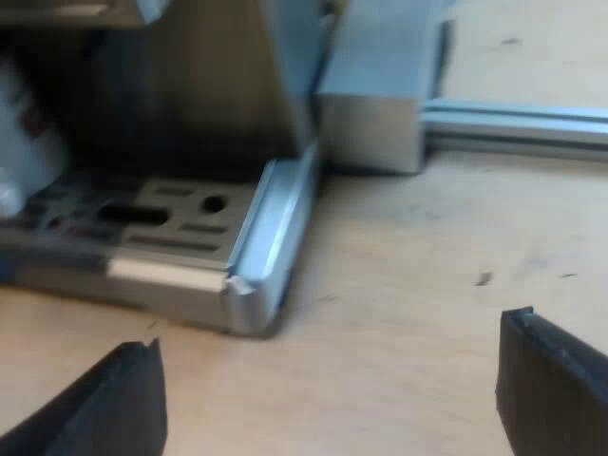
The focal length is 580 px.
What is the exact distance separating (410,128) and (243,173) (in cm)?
13.2

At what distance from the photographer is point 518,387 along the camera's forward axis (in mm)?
103

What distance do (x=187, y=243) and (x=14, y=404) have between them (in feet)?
0.52

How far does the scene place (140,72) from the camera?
40.5cm

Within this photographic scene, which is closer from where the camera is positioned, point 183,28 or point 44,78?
point 183,28

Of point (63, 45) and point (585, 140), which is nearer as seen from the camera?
point (63, 45)

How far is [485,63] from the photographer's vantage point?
0.56 meters

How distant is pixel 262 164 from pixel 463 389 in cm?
21.0

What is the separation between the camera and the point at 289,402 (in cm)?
36.7

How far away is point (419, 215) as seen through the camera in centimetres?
45.2

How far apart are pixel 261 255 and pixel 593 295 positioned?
22.1cm

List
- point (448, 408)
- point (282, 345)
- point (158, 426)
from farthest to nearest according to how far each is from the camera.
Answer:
point (282, 345) → point (448, 408) → point (158, 426)

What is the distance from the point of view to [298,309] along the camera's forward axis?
1.346 ft

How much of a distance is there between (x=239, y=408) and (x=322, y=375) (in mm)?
56

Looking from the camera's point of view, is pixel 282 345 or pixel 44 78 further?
pixel 44 78

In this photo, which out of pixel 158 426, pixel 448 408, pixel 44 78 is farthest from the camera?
pixel 44 78

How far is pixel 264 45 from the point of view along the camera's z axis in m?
0.37

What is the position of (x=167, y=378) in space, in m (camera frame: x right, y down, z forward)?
(-0.097, 0.094, 0.389)

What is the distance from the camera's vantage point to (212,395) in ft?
1.24

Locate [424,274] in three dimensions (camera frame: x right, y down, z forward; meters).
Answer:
(0.080, 0.026, 0.416)

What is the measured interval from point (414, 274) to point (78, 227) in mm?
241

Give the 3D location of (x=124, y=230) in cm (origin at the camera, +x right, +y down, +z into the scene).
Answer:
(-13.0, -0.6, 40.5)

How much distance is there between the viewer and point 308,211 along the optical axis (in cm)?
44.1
